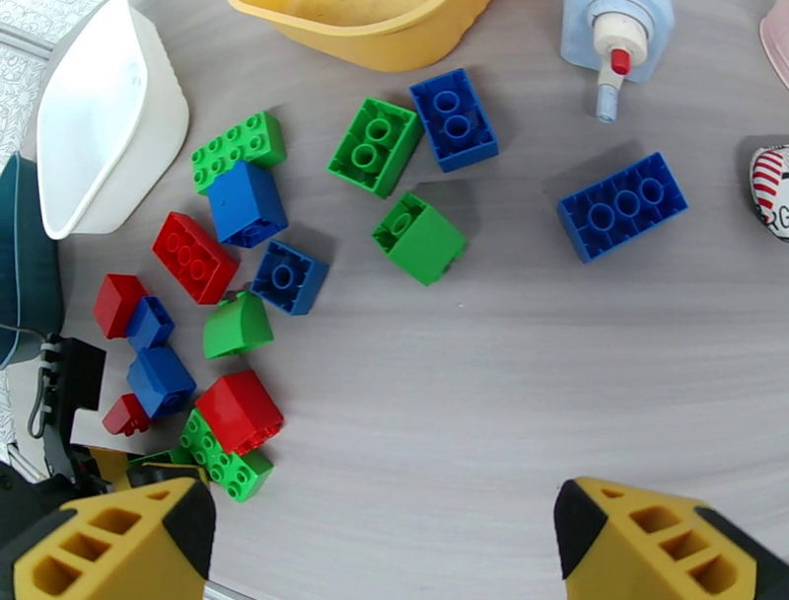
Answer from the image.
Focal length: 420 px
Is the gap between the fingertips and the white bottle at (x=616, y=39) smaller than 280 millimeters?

Yes

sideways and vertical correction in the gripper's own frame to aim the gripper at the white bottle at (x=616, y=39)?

Right 92 millimeters and up 126 millimeters

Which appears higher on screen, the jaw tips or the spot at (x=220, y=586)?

The jaw tips

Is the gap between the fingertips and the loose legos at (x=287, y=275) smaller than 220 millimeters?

Yes

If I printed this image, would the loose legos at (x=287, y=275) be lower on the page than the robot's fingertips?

No

